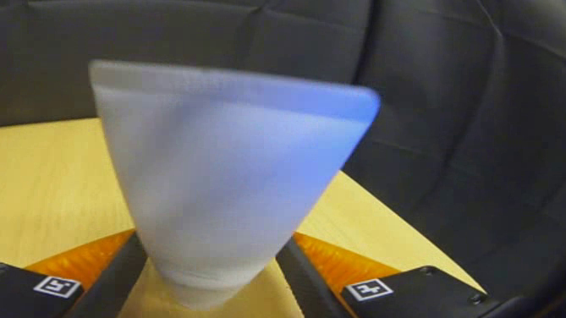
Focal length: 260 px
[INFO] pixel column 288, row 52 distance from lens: 40.1 centimetres
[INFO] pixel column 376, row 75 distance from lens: 53.6 centimetres
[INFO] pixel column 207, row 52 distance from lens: 32.3 centimetres
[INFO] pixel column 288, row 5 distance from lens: 32.9 centimetres
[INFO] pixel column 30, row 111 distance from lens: 21.3 centimetres
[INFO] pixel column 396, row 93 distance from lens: 53.0 centimetres
